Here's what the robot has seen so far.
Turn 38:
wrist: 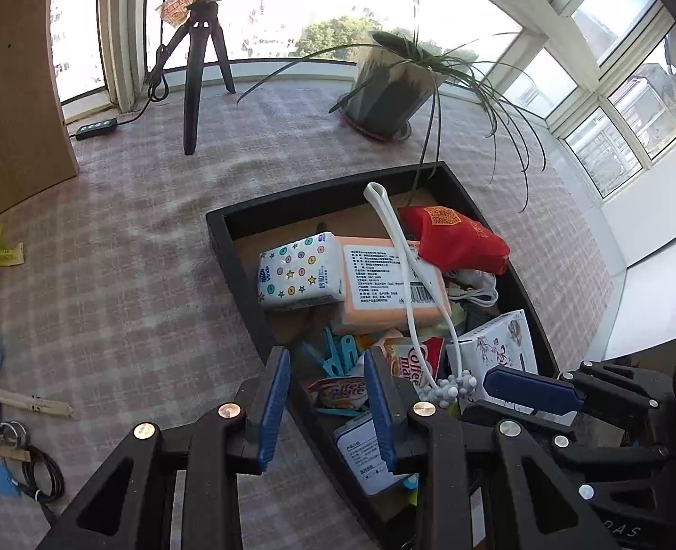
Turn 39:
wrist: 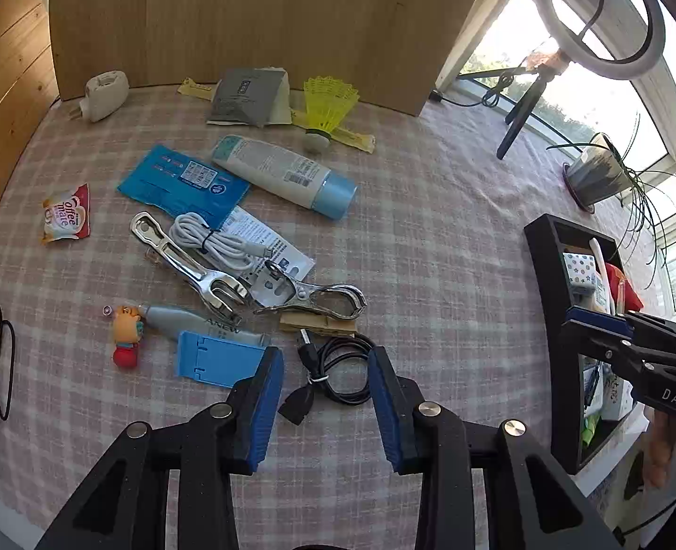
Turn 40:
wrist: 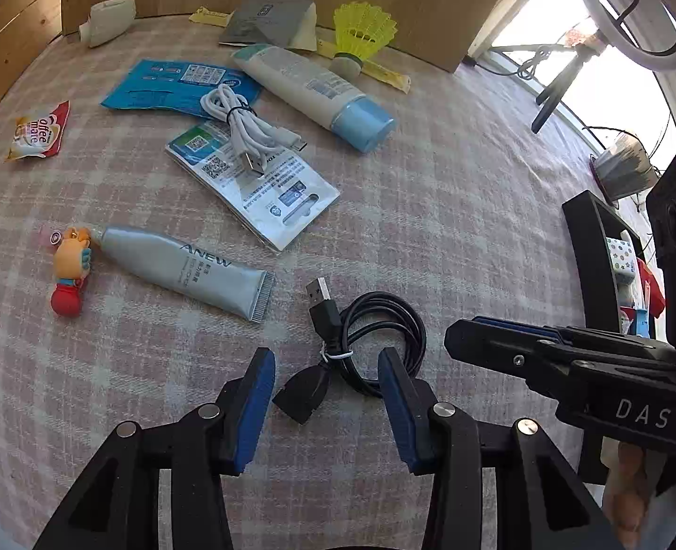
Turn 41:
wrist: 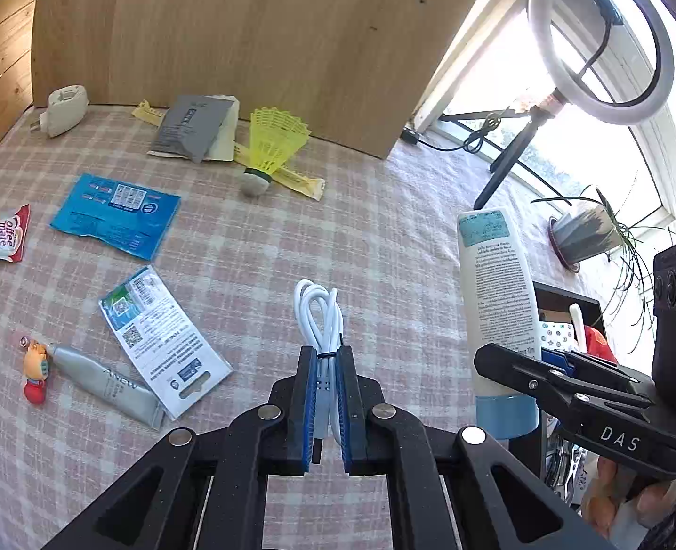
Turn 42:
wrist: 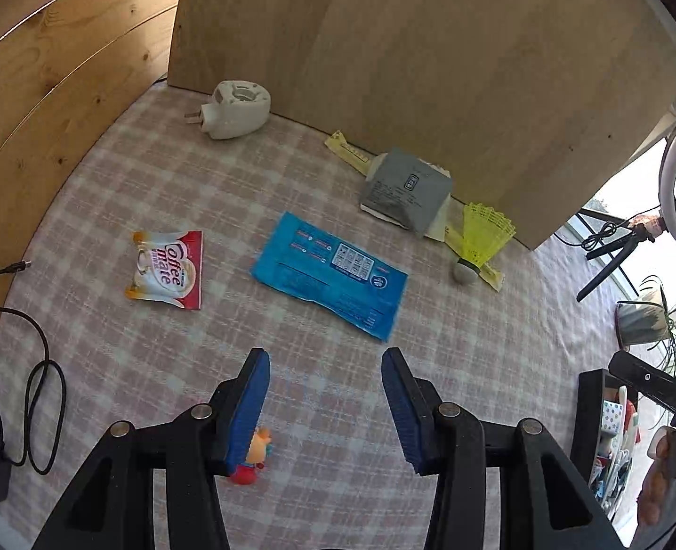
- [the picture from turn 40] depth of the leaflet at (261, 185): 16 centimeters.
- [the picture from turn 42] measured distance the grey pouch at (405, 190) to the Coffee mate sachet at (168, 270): 22 centimeters.
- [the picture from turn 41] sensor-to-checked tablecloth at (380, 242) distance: 29 centimeters.
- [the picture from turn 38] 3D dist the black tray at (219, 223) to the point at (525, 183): 68 centimeters.
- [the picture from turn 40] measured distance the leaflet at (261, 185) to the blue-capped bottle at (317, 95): 8 centimeters.
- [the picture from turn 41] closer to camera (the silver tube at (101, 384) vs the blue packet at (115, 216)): The silver tube.
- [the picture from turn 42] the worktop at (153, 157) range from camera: 22 centimeters.
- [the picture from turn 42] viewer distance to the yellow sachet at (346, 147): 29 centimeters.
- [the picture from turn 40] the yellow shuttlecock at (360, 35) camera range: 19 centimeters.
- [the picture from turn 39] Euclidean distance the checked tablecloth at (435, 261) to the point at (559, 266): 18 centimeters.
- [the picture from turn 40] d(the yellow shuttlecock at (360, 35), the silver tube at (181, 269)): 24 centimeters.
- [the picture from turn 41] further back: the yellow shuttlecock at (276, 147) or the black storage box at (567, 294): The black storage box.
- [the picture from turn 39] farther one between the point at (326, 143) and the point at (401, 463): The point at (326, 143).
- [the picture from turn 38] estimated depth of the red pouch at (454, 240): 28 centimeters.
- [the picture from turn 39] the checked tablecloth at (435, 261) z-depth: 28 centimeters.
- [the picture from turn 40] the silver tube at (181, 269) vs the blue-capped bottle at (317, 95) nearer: The silver tube.
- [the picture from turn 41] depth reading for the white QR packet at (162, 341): 17 centimeters.
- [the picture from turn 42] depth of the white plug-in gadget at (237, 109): 22 centimeters.
